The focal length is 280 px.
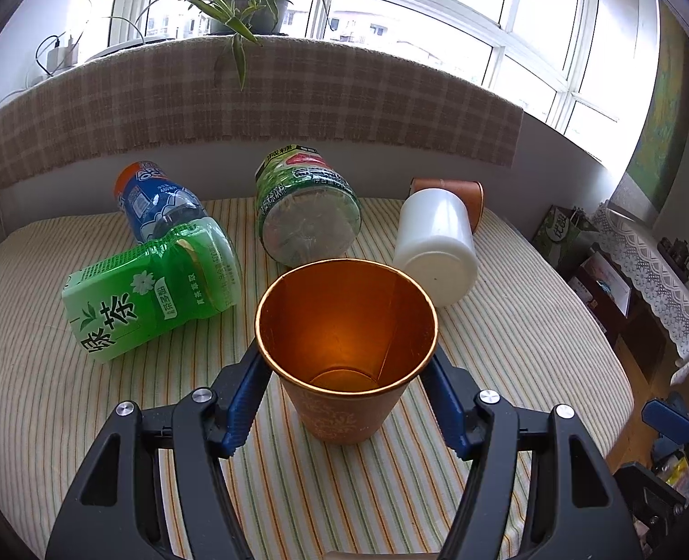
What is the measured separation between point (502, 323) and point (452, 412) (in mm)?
208

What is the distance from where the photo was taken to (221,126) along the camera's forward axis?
0.278 m

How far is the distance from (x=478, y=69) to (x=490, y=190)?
1.097 m

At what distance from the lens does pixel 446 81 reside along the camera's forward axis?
31.1 cm

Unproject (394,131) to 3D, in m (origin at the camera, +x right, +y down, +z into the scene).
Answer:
(0.072, -0.212, 0.356)

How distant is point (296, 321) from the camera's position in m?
0.135

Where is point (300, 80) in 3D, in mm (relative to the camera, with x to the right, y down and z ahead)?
(-52, -235, 268)

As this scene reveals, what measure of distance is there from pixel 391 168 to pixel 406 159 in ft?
0.089

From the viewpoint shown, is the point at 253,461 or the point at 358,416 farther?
the point at 253,461

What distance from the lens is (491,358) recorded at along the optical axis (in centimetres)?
21.2

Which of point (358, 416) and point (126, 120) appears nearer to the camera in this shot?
point (358, 416)

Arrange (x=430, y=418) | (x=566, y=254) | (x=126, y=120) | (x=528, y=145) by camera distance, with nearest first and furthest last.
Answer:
(x=430, y=418) → (x=126, y=120) → (x=528, y=145) → (x=566, y=254)

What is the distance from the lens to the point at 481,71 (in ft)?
3.329

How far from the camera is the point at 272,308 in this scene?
0.380 feet

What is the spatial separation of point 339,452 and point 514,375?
163 millimetres

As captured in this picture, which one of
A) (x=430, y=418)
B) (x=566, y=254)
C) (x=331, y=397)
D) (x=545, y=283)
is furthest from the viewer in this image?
(x=566, y=254)

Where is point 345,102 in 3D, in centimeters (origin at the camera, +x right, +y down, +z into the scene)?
(0.2, -22.6, 30.5)

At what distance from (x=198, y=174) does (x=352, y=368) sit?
310 mm

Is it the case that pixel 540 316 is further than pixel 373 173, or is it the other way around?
pixel 373 173

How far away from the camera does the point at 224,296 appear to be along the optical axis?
166 mm

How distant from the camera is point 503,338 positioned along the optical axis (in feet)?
0.754

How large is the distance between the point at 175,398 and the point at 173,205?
5.50 inches

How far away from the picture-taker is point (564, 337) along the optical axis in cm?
24.5
